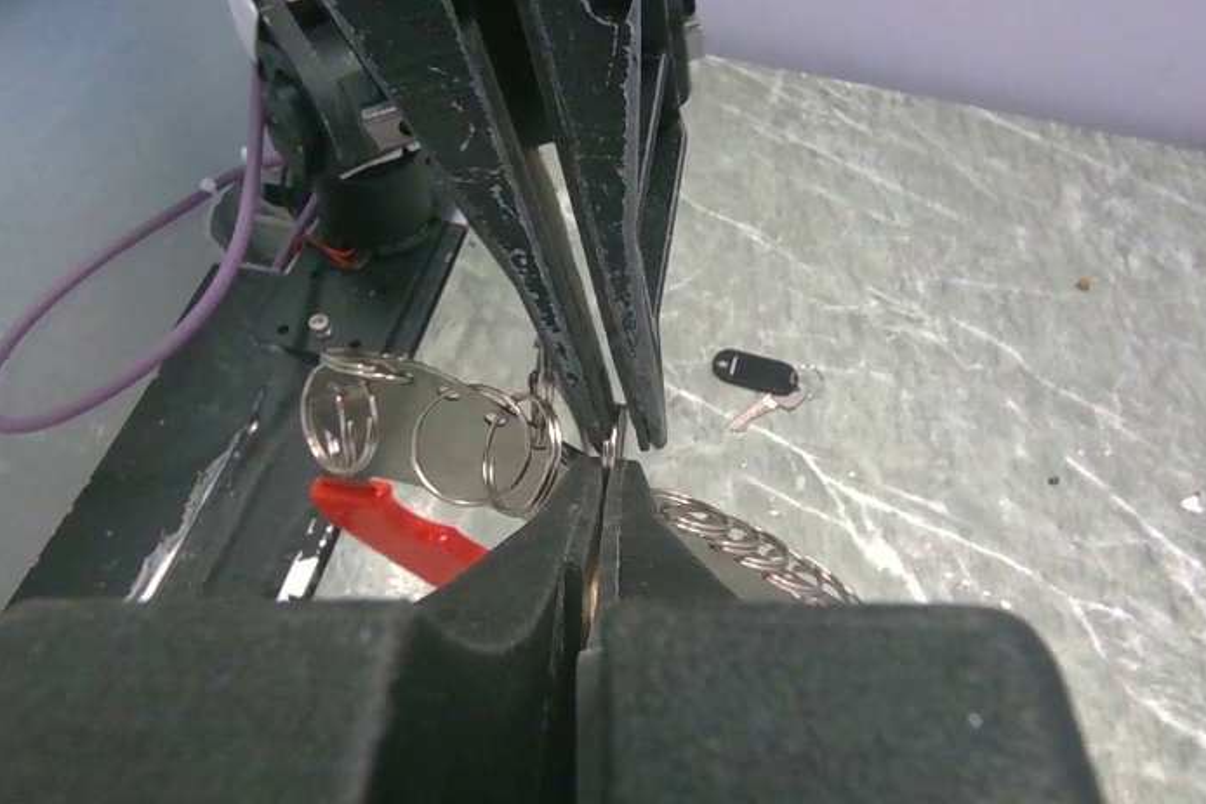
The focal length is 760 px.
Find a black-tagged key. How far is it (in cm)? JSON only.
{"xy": [748, 370], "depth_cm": 42.7}
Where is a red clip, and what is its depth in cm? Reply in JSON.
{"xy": [424, 544], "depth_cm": 17.3}
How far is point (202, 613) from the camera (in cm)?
3.4
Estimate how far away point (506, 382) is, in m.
0.411
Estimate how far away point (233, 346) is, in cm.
40.1
